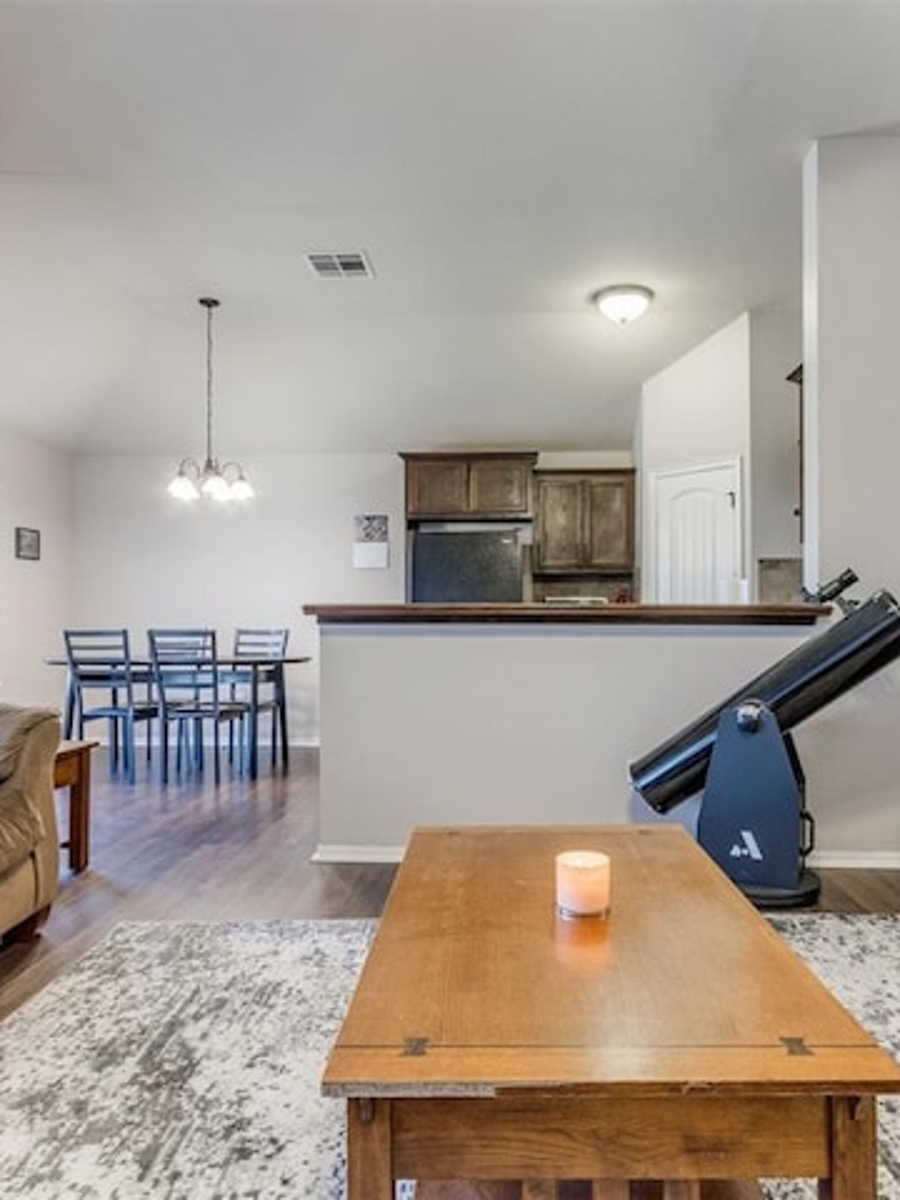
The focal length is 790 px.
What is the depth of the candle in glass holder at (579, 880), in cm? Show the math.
Endpoints: (582, 850), (582, 918)
True size ≈ 12.3 cm
Size in pixels = 918 - 850 = 68 px
Depth = focal length × true size / size in pixels = 790 × 12.3 / 68 = 142.9 cm
